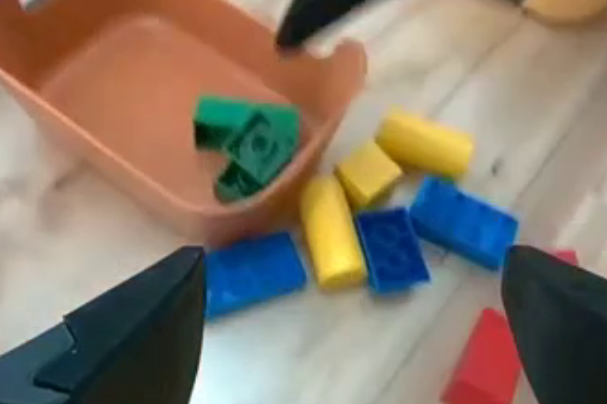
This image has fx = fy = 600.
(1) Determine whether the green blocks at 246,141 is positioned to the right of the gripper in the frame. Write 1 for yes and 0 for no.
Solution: 0
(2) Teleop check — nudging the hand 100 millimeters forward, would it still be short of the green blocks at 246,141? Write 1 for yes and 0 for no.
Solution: 1
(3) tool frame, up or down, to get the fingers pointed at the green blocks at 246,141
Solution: down
